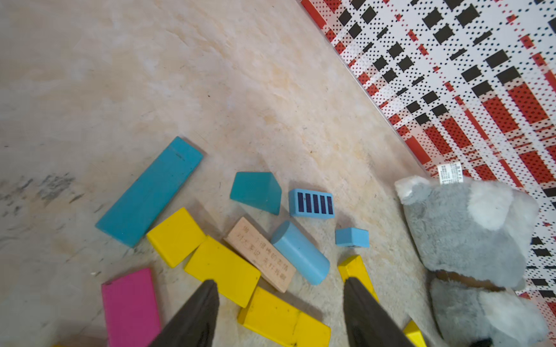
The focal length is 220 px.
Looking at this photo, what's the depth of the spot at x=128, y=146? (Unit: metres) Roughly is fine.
Close to 0.19 metres.
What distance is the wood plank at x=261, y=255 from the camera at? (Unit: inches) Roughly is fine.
8 inches or so.
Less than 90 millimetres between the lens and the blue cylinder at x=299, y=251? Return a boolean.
false
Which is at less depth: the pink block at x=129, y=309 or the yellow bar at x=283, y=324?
Going with the pink block.
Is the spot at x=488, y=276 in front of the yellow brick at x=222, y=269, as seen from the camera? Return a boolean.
false
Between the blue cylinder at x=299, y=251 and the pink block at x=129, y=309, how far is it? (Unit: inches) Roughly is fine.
It's about 5 inches.
